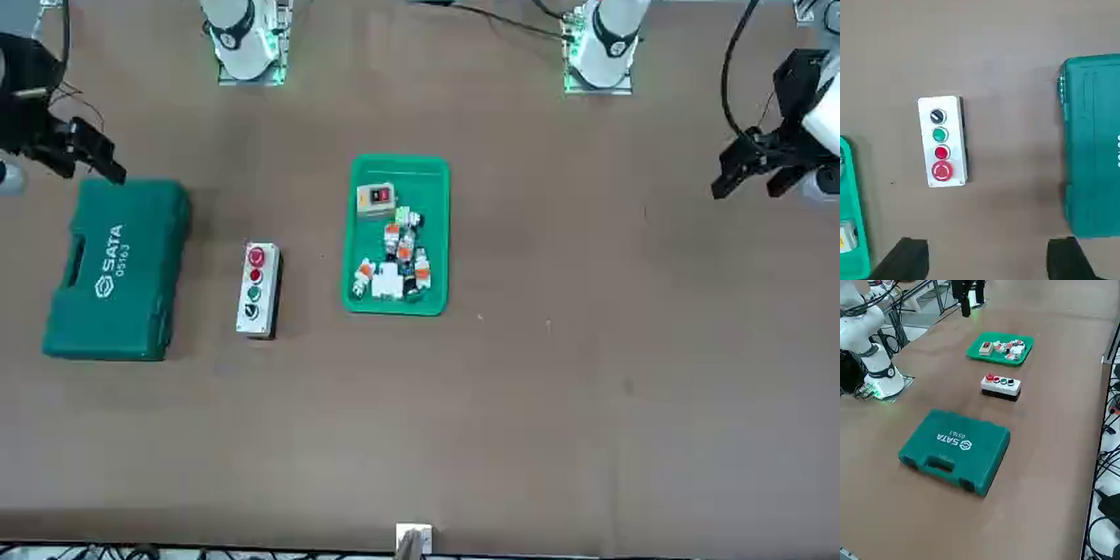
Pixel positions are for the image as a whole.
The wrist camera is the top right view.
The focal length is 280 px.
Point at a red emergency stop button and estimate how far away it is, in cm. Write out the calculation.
Pixel: (941, 170)
Opposite edges: (942, 160), (942, 181)
Size in pixels = 181 − 160 = 21 px
Physical size ≈ 3.8 cm
Distance from the camera = focal length × physical size ÷ size in pixels = 280 × 3.8 ÷ 21 = 50.7 cm
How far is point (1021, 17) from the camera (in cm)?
53.7
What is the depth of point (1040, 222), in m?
0.618
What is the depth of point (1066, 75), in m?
0.500
